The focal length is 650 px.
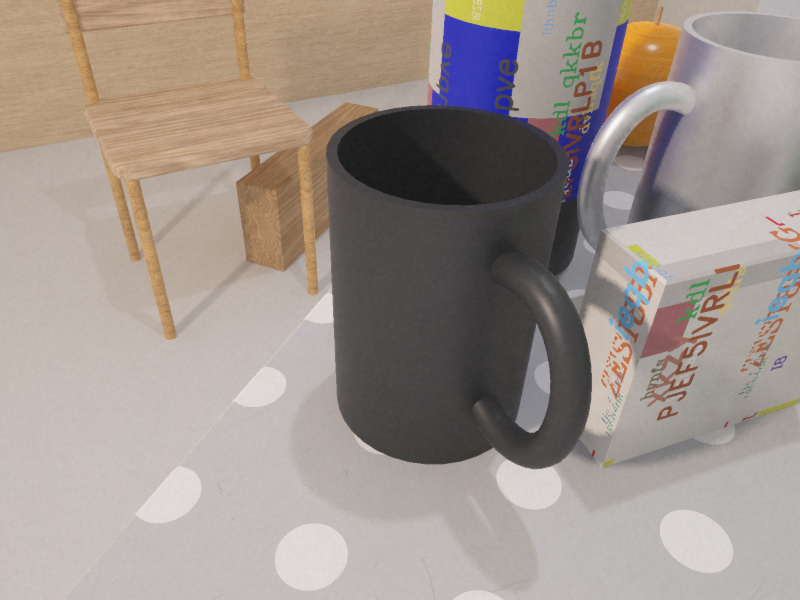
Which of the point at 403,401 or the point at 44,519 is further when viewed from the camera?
the point at 44,519

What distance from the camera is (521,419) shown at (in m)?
0.229

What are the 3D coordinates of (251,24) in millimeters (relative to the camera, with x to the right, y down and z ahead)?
(-584, -1083, 2547)

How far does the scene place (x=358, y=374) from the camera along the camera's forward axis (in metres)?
0.201

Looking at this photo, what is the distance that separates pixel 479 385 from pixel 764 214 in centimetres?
10.0

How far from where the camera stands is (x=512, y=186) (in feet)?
0.683

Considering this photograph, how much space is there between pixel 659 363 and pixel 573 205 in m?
0.108

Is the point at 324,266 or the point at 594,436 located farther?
the point at 324,266

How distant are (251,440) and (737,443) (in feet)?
0.545

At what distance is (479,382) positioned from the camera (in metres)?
0.192

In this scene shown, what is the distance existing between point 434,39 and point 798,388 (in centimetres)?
18.7

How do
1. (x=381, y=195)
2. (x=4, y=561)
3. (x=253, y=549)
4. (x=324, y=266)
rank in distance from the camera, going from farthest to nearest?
(x=324, y=266), (x=4, y=561), (x=253, y=549), (x=381, y=195)

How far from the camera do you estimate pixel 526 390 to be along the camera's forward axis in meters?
0.240

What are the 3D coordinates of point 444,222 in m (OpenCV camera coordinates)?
(0.011, -0.019, 0.156)

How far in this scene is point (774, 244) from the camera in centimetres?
18.2

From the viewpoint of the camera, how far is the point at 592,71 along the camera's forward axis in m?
0.238

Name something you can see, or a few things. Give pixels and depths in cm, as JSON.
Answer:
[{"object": "mug", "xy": [446, 283], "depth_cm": 16.7}]

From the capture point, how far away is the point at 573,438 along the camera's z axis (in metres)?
0.160
